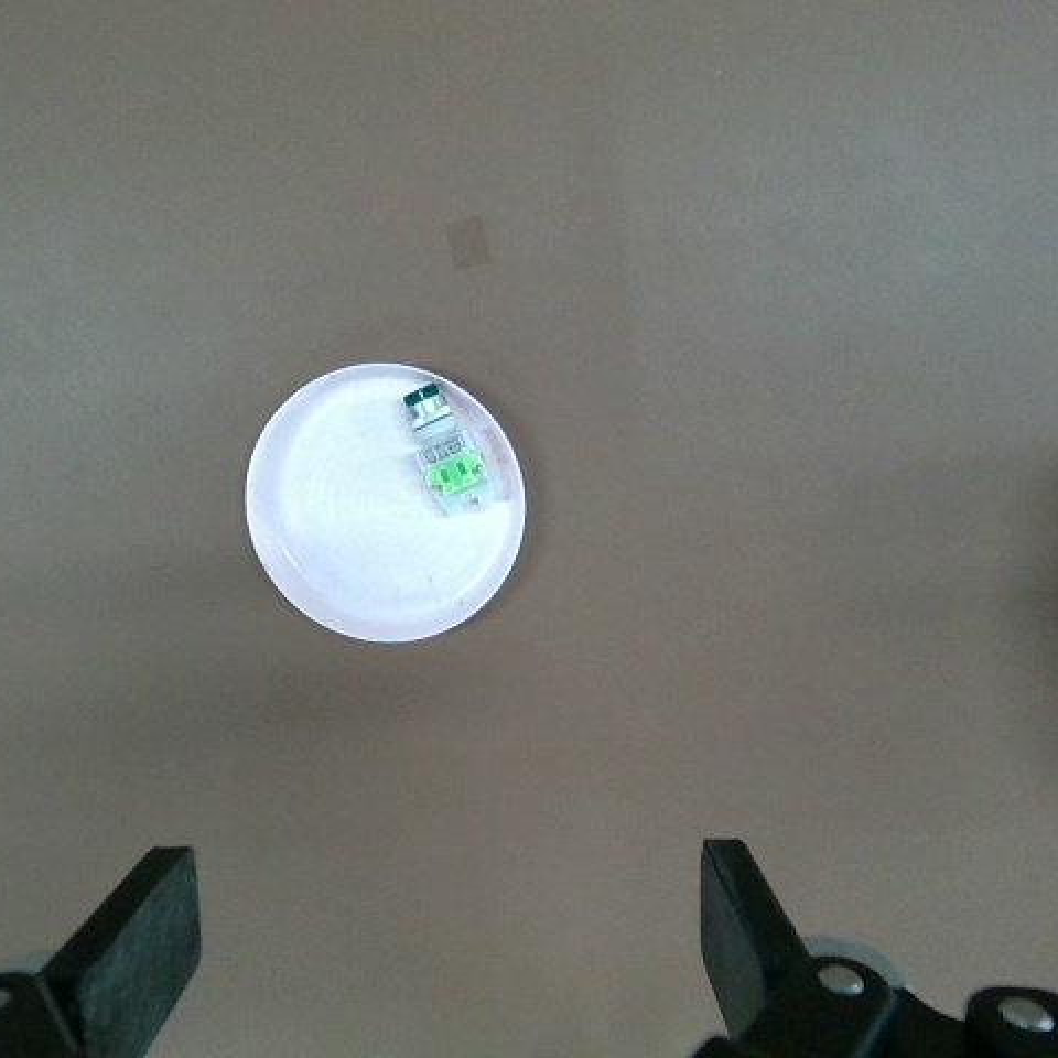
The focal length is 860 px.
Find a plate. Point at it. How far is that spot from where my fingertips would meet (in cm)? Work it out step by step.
Where the fingertips would meet: pixel (455, 861), depth ≈ 16.4 cm
Plate: pixel (358, 545), depth ≈ 58.1 cm
Forward = object depth − fingertip depth = 58.1 − 16.4 = 41.7 cm
Right of the fingertips ≈ -9.2 cm
Down from the fingertips ≈ -5.8 cm
Straight-line distance = √(forward² + right² + down²) = √(41.7² + (-9.2)² + (-5.8)²) = 43.1 cm
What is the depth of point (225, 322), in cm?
55.9
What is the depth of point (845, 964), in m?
0.11
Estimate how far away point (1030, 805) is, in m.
0.59
